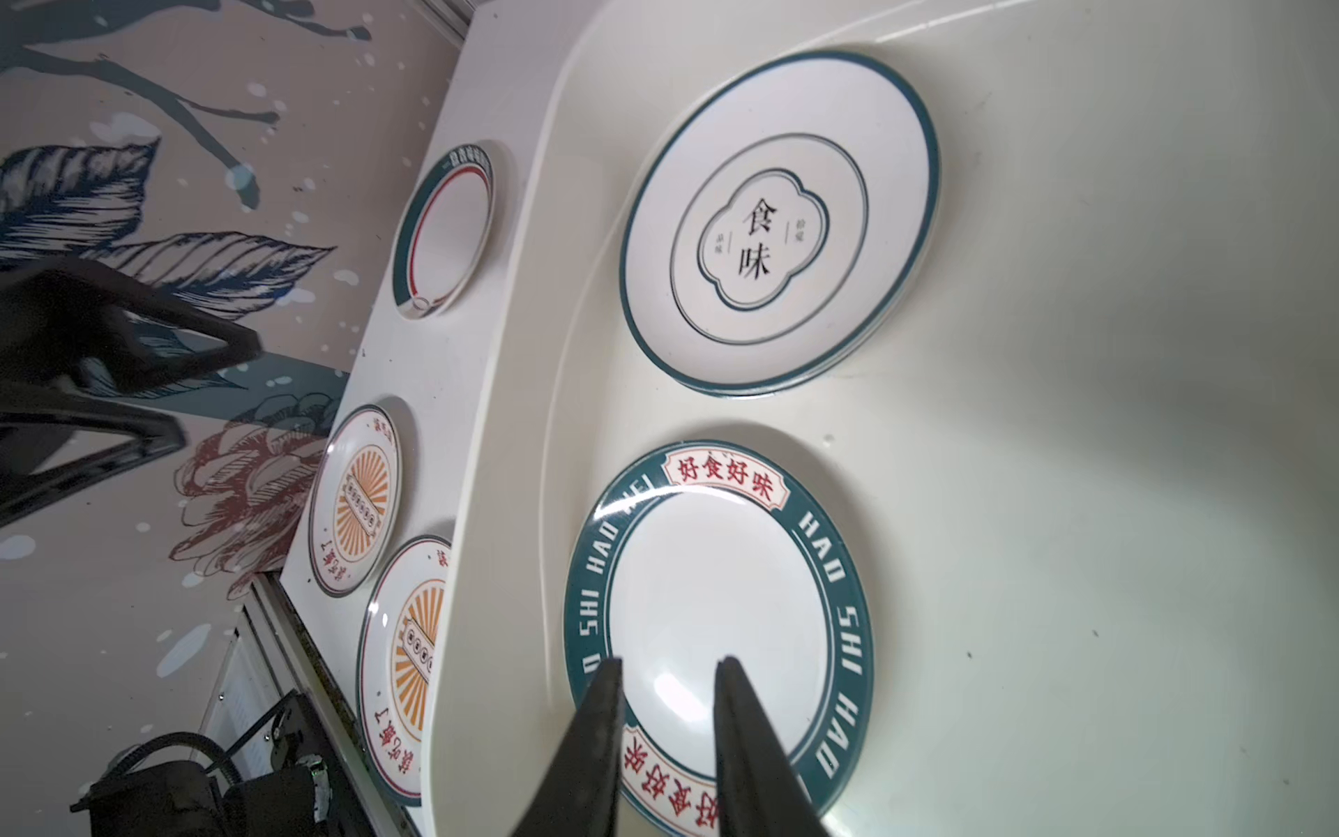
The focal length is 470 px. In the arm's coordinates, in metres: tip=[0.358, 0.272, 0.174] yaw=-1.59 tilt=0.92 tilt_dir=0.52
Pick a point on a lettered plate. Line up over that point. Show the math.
Lettered plate: at (713, 568)
Going straight down, the gripper lands at: (841, 613)
Offset right in the picture ≈ -0.067 m
Offset up in the picture ≈ 0.018 m
Picture right, in the arm's axes = (cos(yaw), sin(yaw)) = (cos(-1.59), sin(-1.59)) = (-0.019, -1.000)
Picture up, in the arm's axes = (-sin(yaw), cos(yaw)) = (1.000, -0.019)
Move = offset right * picture right + offset up * picture up = -0.067 * (-0.019, -1.000) + 0.018 * (1.000, -0.019) = (0.019, 0.067) m
New position = tip + move = (0.358, 0.272) + (0.019, 0.067) = (0.377, 0.339) m
Distance to move = sqrt(0.019^2 + 0.067^2) = 0.070 m
Lined up to begin with (within 0.02 m)? 0.070 >= 0.02, so no
